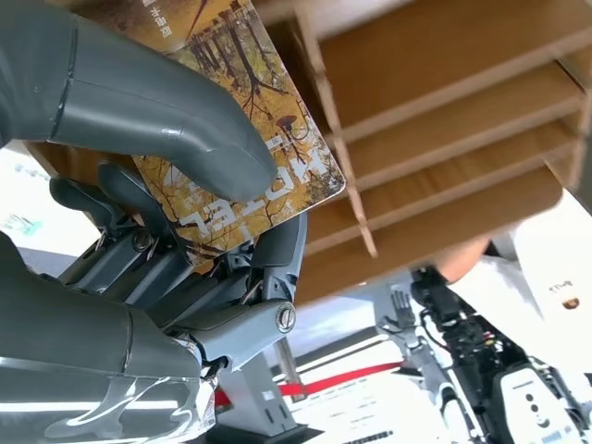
distant one of the point at (401,312), the point at (489,301): the point at (401,312)
the point at (83,232)–the point at (489,301) distance: 0.87 m
the point at (421,336) to the point at (401,312) straight line: 0.14 m
the point at (496,376) / the point at (557,279) distance: 1.11 m
viewer distance to the point at (496,376): 1.77 m
